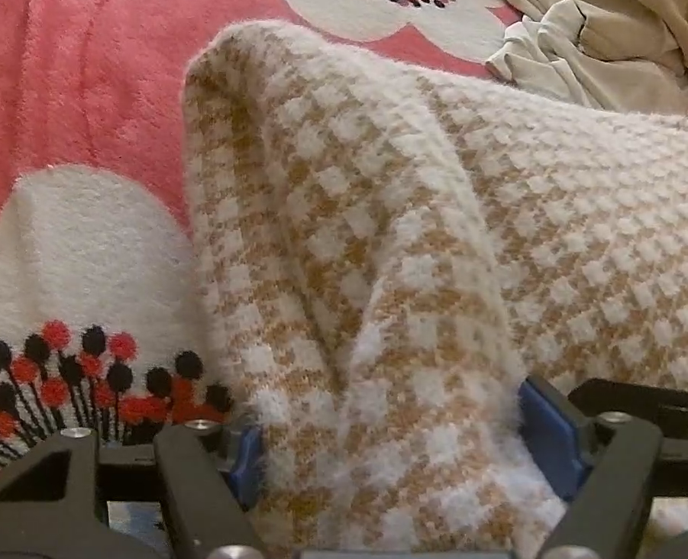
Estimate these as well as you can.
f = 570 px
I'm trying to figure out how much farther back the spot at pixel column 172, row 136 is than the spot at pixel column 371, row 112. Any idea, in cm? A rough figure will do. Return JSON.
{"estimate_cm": 9}
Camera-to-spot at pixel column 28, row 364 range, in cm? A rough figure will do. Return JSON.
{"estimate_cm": 17}
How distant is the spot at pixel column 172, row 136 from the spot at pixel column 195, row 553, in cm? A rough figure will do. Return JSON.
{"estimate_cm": 20}
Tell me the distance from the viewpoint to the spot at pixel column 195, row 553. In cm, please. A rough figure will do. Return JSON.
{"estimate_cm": 6}
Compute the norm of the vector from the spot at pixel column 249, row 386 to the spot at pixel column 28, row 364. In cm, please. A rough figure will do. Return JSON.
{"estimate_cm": 9}
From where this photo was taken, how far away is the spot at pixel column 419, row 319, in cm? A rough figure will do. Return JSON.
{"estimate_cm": 12}
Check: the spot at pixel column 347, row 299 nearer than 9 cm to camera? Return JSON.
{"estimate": false}
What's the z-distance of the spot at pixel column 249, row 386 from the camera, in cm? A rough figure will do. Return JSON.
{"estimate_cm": 13}
